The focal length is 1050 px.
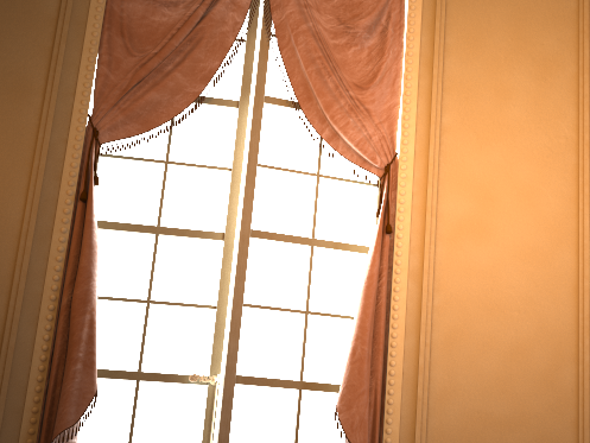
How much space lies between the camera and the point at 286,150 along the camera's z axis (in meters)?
4.74

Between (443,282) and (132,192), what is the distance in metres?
1.40

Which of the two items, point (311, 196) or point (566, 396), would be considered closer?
point (566, 396)

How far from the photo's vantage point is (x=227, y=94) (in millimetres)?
4875

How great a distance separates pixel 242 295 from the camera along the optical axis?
177 inches

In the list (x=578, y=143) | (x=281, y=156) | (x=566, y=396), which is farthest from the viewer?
(x=281, y=156)

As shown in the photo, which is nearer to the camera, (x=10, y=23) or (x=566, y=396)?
(x=566, y=396)

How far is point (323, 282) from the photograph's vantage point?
4.64m

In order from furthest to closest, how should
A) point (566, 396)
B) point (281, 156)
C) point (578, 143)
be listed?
1. point (281, 156)
2. point (578, 143)
3. point (566, 396)

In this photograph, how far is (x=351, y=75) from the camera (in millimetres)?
4729

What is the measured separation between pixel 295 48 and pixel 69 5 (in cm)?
95

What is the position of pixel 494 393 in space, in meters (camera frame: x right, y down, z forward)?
(0.81, 0.70, 4.24)

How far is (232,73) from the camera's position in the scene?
193 inches

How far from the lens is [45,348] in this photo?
4.22m

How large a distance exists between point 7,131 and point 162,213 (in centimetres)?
72

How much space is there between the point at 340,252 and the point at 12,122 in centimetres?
144

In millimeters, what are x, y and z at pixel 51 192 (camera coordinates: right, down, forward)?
(-950, -116, 4381)

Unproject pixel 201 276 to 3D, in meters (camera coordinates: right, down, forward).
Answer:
(-0.39, 0.23, 4.64)

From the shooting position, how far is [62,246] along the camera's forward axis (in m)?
4.34

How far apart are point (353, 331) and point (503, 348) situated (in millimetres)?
624

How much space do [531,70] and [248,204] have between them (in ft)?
4.53

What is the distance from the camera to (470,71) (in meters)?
4.66
